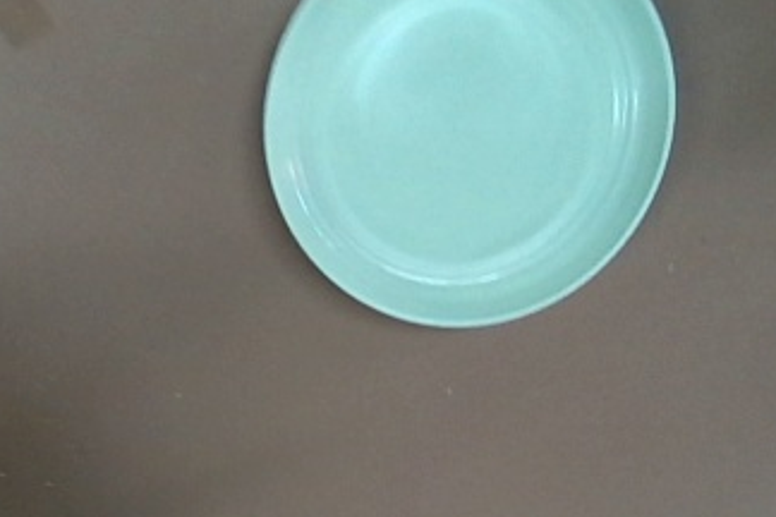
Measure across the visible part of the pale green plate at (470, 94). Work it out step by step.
Physical size ≈ 19.9 cm
Edge pixels: (267, 112), (674, 112)
Apparent size = 674 - 267 = 407 px
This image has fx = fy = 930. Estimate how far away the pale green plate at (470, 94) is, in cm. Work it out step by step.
Distance from the camera = focal length × physical size / apparent size = 930 × 19.9 / 407 = 45.5 cm
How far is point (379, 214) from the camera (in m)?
0.477
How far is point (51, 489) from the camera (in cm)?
54.0
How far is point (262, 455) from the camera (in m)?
0.534
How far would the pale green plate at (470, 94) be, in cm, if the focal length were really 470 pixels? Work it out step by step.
Distance from the camera = focal length × physical size / apparent size = 470 × 19.9 / 407 = 23.0 cm
